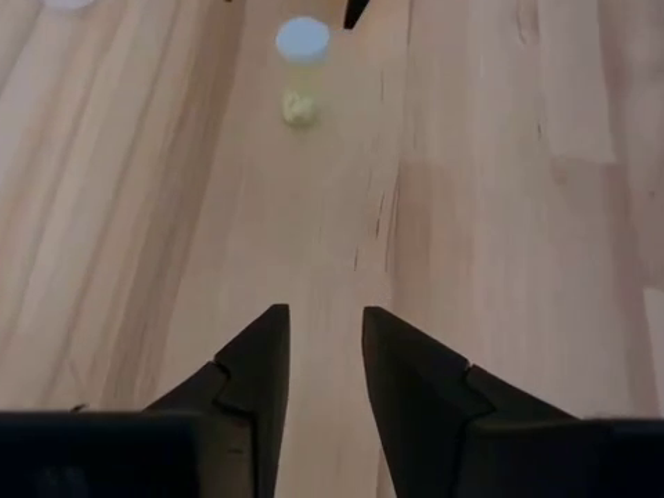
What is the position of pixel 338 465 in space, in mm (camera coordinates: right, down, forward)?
(3, 102, 210)

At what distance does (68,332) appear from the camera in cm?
21.7

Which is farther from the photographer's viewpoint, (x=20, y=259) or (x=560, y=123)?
(x=560, y=123)

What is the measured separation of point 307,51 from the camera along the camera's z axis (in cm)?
22.4

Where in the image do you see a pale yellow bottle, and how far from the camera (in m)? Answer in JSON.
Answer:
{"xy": [303, 50], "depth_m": 0.224}

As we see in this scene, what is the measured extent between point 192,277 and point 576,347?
0.675ft

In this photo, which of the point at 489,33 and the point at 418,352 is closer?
the point at 418,352

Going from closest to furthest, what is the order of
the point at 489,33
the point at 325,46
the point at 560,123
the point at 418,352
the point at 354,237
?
the point at 418,352, the point at 325,46, the point at 354,237, the point at 560,123, the point at 489,33

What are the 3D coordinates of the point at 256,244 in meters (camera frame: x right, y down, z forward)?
(-0.042, -0.003, 0.246)

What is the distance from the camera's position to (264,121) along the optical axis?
0.908ft

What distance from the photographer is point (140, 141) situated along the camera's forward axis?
0.859ft

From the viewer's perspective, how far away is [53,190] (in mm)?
244

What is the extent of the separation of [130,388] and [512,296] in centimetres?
20.5

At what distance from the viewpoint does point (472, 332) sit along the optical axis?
24.2 centimetres

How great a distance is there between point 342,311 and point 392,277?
0.034m

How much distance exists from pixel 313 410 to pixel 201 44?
242mm

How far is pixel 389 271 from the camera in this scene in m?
0.249

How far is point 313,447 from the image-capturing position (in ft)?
0.695
